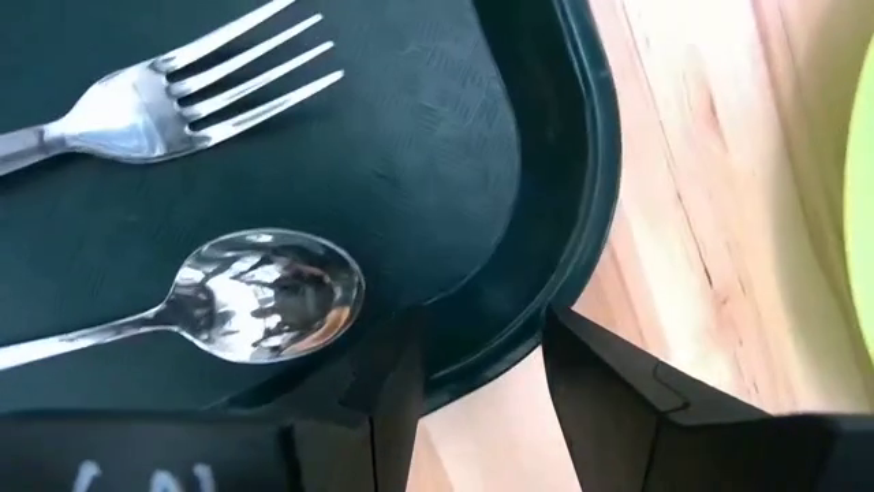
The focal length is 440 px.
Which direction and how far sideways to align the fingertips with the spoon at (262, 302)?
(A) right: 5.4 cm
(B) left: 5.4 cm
B
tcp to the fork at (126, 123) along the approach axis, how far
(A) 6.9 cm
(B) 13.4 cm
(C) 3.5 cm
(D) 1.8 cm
D
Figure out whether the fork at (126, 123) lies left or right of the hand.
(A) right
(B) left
B
